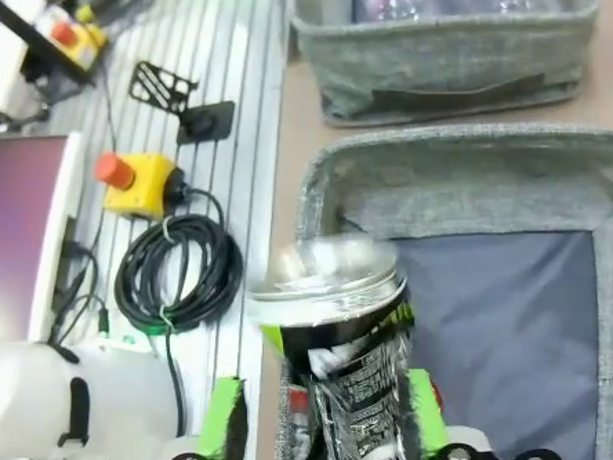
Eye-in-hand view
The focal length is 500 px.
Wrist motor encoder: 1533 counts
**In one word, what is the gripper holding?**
Can

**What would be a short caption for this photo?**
Robot gripper above fabric bins

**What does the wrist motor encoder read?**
1533 counts

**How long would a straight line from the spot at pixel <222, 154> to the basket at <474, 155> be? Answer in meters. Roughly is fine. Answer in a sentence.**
The distance is about 0.39 metres.

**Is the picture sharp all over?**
No, it is rather soft, with noticeable blur in places.

